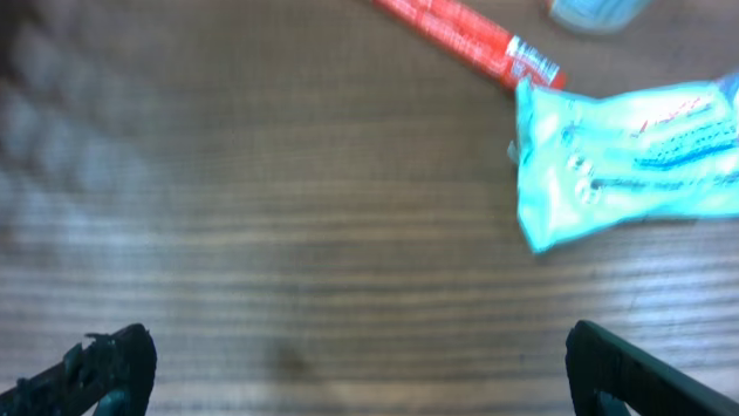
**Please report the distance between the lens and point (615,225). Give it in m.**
0.201 m

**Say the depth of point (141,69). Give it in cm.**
20.2 cm

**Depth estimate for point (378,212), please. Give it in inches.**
7.5 in

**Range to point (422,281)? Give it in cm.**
18.2 cm

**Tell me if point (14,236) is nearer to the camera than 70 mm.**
No

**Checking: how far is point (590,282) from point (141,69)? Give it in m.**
0.259 m

